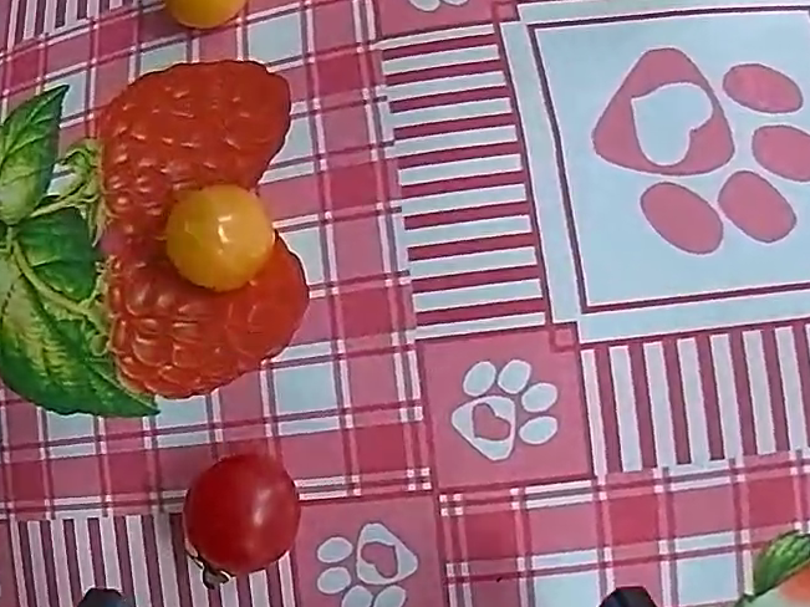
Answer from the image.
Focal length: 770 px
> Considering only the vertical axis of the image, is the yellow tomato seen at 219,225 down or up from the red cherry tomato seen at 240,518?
Up.
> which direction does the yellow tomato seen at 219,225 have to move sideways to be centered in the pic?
Right.
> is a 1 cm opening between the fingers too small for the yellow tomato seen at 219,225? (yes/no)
Yes.
